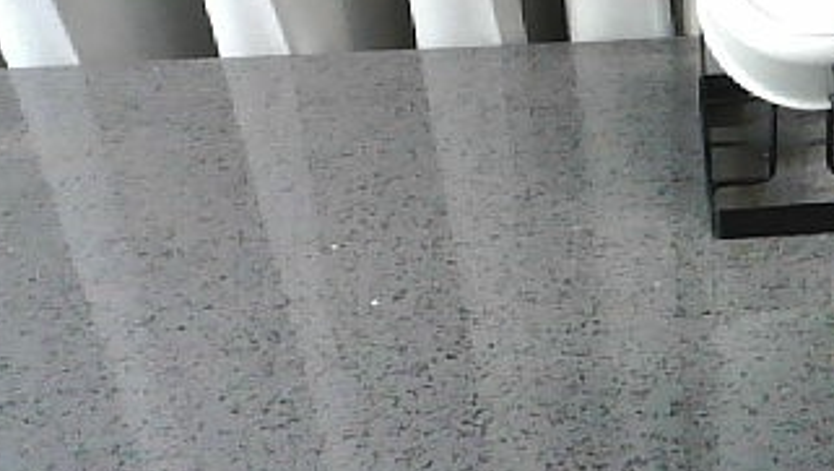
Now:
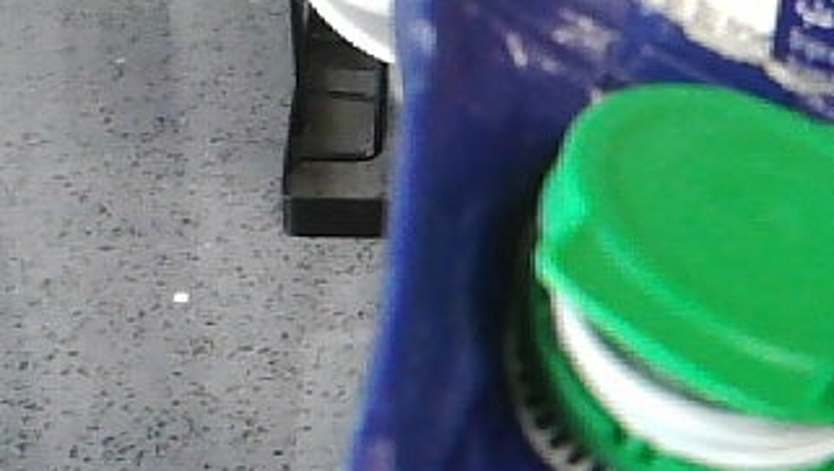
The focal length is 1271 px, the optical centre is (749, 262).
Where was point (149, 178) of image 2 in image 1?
[615, 210]
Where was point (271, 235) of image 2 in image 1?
[705, 240]
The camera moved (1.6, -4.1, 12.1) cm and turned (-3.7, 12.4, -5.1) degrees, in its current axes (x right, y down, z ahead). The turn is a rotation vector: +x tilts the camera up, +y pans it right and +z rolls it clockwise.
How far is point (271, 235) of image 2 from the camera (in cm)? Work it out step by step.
In image 1: (705, 240)
Lens distortion: small
Without the rotation = (705, 240) rotated by (3.7, -12.4, 5.1) degrees = (429, 139)
Disparity in x = 429 - 271 = 158 px
Pixels from centre = 429 - 749 = -320 px
Depth = (focal length * move right - pixels from centre * move ahead) / disparity = (1271 * 1.6 - (-320) * 12.1) / 158 = (2033.6 - (-3872)) / 158 = 5905.6 / 158 = 37.4 cm
